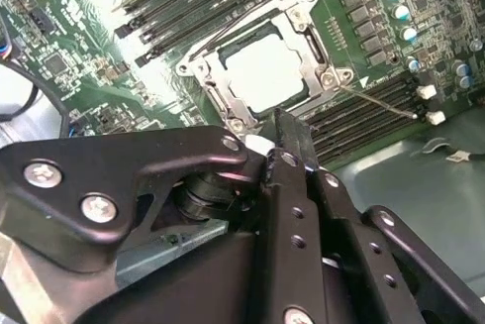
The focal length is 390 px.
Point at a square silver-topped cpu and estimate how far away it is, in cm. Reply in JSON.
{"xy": [264, 70], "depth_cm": 25.7}
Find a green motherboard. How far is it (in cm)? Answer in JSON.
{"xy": [91, 26], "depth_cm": 25.4}
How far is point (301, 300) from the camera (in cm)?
6.7
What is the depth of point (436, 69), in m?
0.263
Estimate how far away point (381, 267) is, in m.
0.087
